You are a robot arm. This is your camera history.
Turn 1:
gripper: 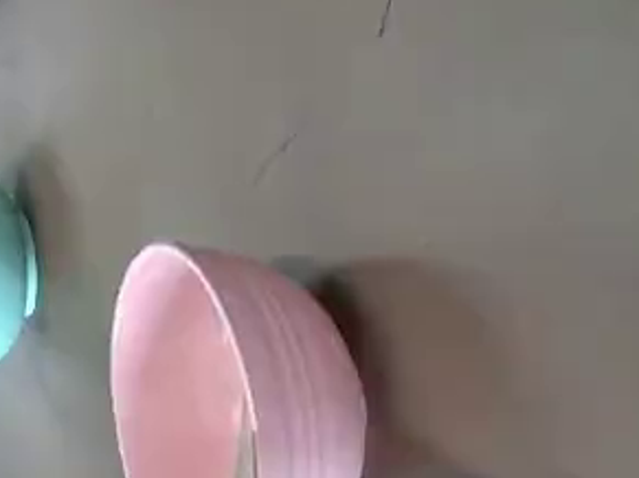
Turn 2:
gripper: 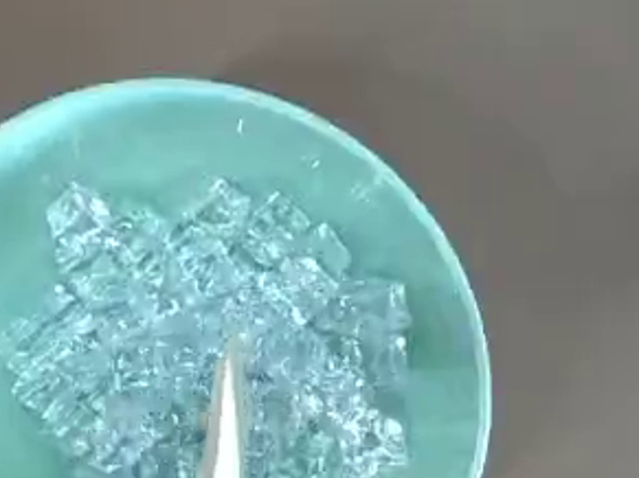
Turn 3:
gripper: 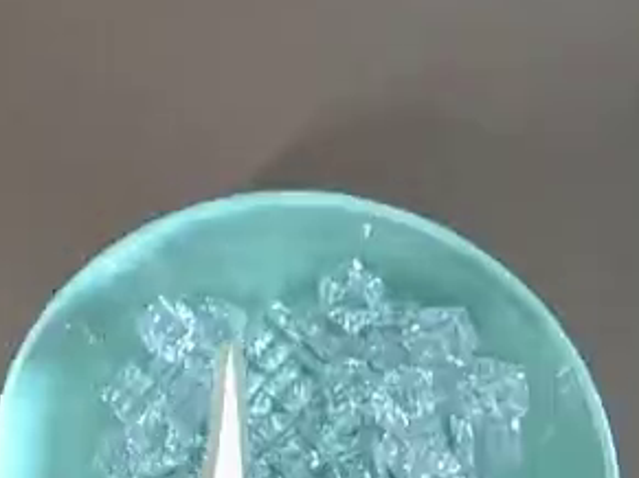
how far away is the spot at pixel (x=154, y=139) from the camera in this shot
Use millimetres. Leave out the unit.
354
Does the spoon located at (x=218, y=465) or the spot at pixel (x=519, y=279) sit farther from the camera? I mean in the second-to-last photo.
spot at pixel (x=519, y=279)
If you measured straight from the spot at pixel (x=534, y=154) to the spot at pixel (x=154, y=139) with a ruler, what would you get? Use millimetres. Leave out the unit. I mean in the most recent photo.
154
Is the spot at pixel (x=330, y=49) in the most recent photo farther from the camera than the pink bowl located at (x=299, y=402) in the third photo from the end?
yes
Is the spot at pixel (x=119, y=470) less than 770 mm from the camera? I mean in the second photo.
yes
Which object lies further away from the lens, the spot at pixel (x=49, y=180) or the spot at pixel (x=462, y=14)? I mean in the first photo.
spot at pixel (x=49, y=180)
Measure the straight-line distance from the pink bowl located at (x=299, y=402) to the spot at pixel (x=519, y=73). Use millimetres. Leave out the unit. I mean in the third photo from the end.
103
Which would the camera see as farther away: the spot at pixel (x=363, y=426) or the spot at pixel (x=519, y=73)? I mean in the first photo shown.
spot at pixel (x=363, y=426)
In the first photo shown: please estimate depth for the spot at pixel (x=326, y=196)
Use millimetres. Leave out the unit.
290
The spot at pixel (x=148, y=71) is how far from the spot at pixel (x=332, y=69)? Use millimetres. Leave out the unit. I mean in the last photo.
76
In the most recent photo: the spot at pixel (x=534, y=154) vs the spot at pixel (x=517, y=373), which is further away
spot at pixel (x=534, y=154)
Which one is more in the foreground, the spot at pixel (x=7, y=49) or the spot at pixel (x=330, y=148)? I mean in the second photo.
spot at pixel (x=330, y=148)
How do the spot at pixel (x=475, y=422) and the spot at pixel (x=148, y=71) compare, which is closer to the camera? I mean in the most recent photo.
spot at pixel (x=475, y=422)
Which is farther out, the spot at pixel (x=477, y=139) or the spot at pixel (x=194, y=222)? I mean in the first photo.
spot at pixel (x=194, y=222)
